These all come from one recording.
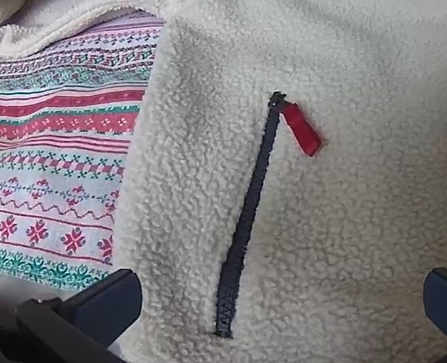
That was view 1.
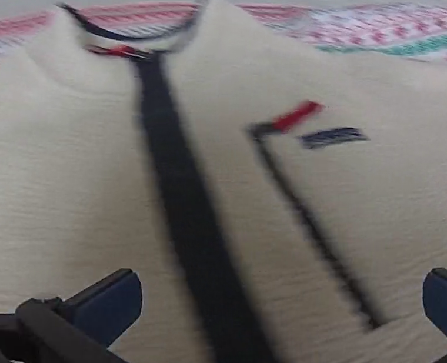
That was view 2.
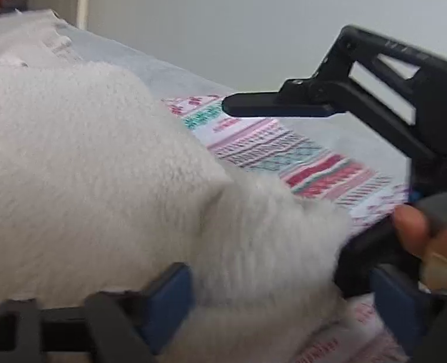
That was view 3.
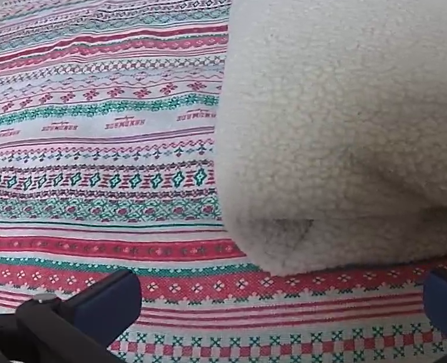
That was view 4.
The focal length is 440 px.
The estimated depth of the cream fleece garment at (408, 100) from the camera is 19cm.
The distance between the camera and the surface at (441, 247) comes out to 23cm.
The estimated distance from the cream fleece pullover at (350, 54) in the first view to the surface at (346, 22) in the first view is 5cm.
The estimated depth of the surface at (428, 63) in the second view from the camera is 38cm.
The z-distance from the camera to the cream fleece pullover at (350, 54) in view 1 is 27cm.
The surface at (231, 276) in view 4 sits 26cm from the camera.
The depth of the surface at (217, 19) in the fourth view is 51cm.
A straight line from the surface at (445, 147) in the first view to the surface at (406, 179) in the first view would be 3cm long.
